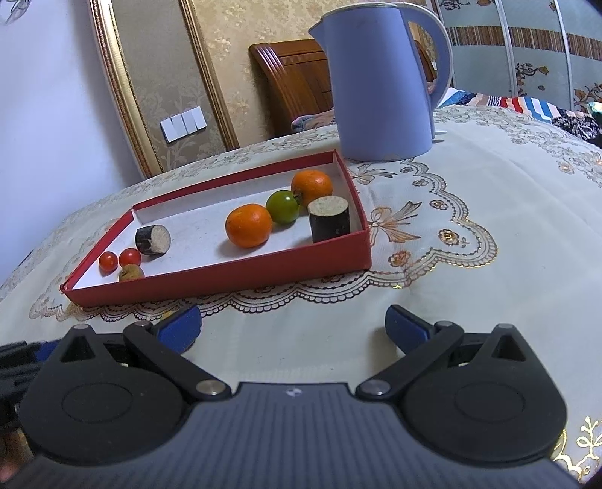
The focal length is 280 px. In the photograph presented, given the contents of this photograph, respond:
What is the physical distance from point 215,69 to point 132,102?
40.3 centimetres

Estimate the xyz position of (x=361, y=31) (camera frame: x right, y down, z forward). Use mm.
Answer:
(90, -275, 292)

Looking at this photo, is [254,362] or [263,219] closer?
[254,362]

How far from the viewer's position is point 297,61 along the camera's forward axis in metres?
1.181

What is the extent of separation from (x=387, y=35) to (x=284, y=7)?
1.283m

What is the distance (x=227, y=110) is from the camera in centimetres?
107.1

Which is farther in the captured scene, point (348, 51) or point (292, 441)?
point (348, 51)

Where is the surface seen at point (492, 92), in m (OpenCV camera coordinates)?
(2.370, -1.735, 2.373)

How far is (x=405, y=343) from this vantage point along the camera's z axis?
0.107 m

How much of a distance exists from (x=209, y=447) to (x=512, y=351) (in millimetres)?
87

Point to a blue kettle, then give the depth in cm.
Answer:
[379,85], 32.5 cm

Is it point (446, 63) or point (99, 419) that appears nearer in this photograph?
point (99, 419)

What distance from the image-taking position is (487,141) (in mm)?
354

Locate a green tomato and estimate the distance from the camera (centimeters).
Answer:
(282, 207), 26.6 centimeters

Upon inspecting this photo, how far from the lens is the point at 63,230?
59.8 cm

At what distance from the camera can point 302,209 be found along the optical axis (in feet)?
0.976

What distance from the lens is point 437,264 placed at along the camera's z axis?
185mm

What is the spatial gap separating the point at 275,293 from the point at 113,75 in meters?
1.028

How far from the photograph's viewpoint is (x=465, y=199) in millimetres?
243
